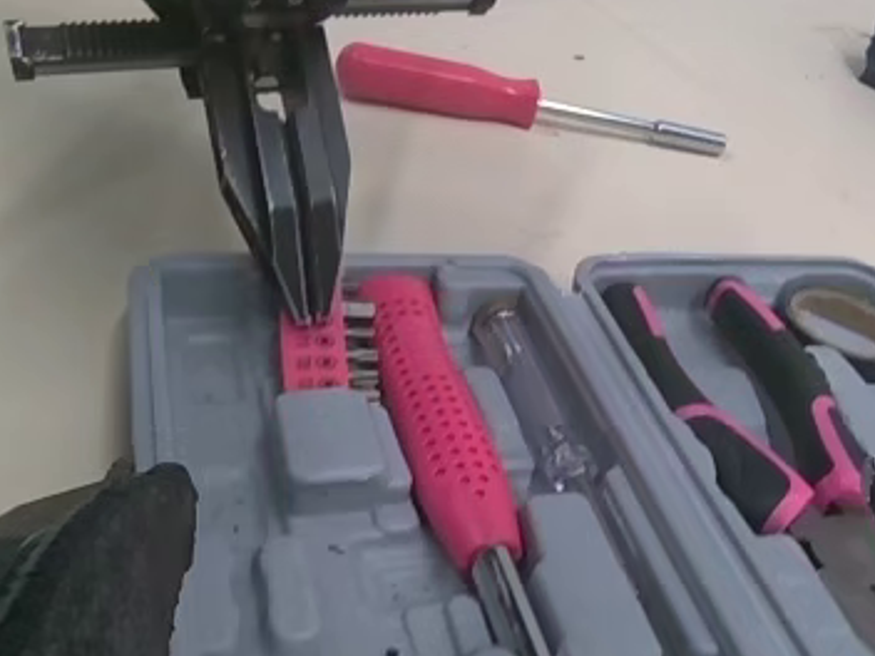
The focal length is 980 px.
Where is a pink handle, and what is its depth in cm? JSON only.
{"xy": [448, 446], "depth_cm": 22.1}
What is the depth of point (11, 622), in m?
0.062
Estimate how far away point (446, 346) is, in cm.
25.7
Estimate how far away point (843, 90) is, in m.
0.535
